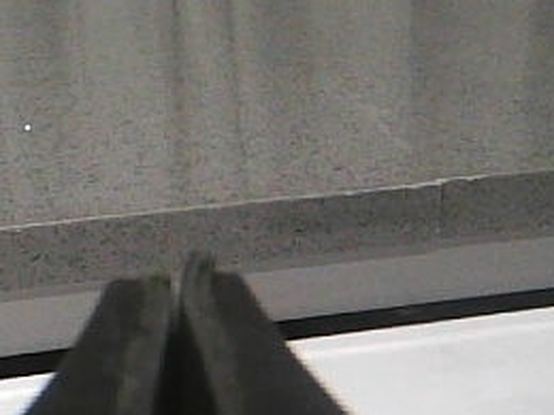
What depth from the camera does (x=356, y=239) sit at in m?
0.617

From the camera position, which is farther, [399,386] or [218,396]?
[399,386]

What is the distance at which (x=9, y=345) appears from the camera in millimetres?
594

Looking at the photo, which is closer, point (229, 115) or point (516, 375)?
point (516, 375)

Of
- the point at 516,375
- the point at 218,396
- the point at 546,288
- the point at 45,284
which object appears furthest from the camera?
the point at 546,288

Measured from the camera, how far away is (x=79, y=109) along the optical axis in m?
0.727

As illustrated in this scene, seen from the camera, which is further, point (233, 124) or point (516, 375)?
point (233, 124)

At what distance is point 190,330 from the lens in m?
0.109

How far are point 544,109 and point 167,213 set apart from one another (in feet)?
0.971

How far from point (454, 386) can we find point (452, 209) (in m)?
0.100

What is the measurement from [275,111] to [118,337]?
2.052 ft

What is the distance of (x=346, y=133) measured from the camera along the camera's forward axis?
0.691 m

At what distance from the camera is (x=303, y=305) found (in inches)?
25.22

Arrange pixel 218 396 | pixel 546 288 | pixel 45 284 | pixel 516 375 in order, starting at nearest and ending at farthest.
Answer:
pixel 218 396 < pixel 45 284 < pixel 516 375 < pixel 546 288

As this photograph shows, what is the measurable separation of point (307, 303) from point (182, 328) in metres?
0.531

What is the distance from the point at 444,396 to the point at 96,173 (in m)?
0.234

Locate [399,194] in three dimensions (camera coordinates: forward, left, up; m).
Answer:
(0.613, -0.070, 0.008)

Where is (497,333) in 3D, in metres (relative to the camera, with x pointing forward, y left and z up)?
(0.654, -0.130, -0.074)

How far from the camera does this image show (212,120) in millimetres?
710

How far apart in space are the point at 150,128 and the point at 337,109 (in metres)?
0.133

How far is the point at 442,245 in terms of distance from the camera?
2.111 ft

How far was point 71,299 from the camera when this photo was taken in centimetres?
59.1

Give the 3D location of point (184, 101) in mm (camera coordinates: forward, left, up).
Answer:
(748, 66, 76)
